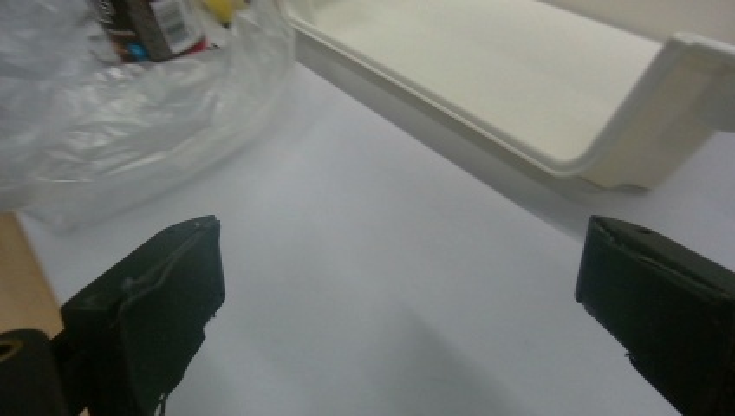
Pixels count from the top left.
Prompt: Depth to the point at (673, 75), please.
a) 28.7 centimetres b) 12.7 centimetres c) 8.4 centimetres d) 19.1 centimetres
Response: b) 12.7 centimetres

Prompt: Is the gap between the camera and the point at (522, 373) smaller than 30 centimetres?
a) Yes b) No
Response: a) Yes

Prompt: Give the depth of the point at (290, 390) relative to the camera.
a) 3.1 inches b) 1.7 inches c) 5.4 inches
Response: c) 5.4 inches

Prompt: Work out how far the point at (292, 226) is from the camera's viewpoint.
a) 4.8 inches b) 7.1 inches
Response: b) 7.1 inches

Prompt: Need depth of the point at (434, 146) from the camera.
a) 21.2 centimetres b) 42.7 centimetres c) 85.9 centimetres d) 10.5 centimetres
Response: a) 21.2 centimetres

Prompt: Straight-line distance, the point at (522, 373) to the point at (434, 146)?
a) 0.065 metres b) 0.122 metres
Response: b) 0.122 metres

